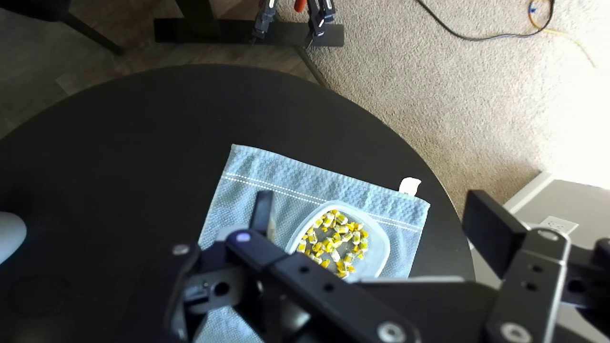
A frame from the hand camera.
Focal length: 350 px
Question: Of the point at (324, 151) and the point at (397, 83), which has the smaller depth?
Answer: the point at (324, 151)

Question: Of the point at (537, 93) and the point at (409, 291), which has the smaller depth?
Answer: the point at (409, 291)

Question: Of the point at (133, 111) and the point at (570, 145), which has the smaller depth?
Answer: the point at (133, 111)

Question: Guess how far the point at (456, 78) is from the lens.
Answer: 1.52 m

Question: Not the pixel distance, the real one: how far is the point at (397, 83) from the point at (456, 78)?
Answer: 0.28 m

